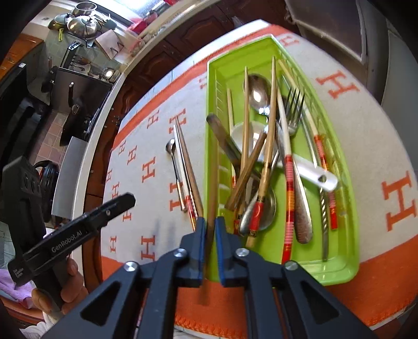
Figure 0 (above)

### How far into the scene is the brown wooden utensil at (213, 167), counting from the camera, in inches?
~6.0 inches

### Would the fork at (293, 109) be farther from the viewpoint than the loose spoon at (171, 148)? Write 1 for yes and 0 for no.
0

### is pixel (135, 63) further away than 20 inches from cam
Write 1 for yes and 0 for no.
1

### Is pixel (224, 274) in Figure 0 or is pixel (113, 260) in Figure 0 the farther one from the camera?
Pixel (113, 260) in Figure 0

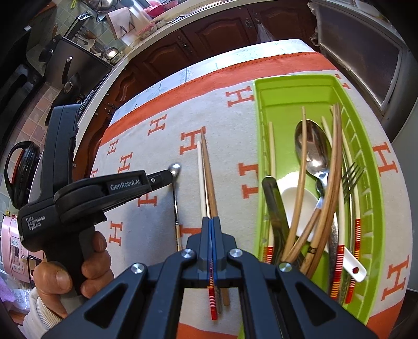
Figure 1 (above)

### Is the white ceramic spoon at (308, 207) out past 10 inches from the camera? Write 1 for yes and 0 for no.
0

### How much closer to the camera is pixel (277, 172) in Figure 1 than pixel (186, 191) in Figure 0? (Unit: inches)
1.9 inches

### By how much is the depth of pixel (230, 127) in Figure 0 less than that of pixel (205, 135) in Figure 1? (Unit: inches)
1.5 inches

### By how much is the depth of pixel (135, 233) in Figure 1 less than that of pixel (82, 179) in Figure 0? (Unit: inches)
9.0 inches

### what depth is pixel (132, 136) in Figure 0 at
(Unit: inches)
~16.6 inches

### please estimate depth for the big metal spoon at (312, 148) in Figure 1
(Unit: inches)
~5.3 inches

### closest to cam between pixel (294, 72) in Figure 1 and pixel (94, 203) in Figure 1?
Pixel (94, 203) in Figure 1

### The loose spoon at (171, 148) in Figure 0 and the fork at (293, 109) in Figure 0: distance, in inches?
~7.9 inches

